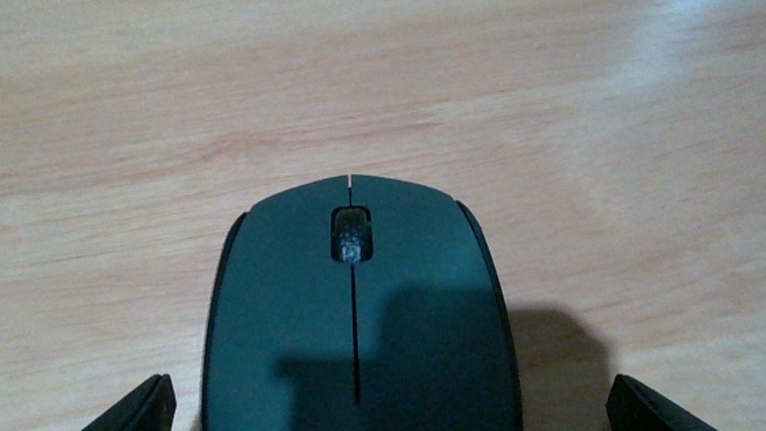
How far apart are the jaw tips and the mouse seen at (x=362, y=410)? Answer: The mouse seen at (x=362, y=410) lies roughly 1.8cm from the fingertips.
